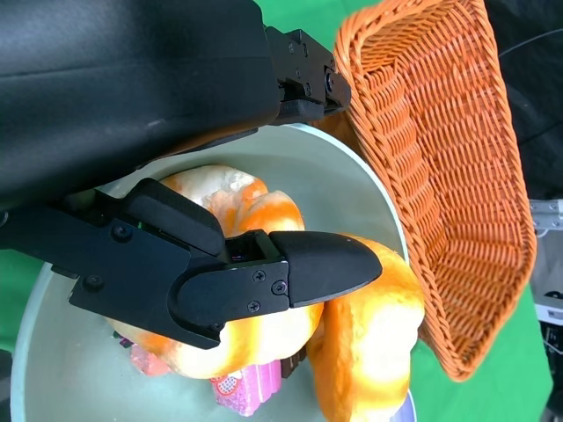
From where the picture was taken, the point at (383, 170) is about 21.1 centimetres away.
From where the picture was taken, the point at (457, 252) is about 38.2 centimetres away.
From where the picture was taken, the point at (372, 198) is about 20.2 centimetres away.
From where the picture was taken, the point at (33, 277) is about 18.3 centimetres away.
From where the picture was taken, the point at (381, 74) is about 32.0 centimetres away.
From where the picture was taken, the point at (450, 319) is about 32.3 centimetres away.
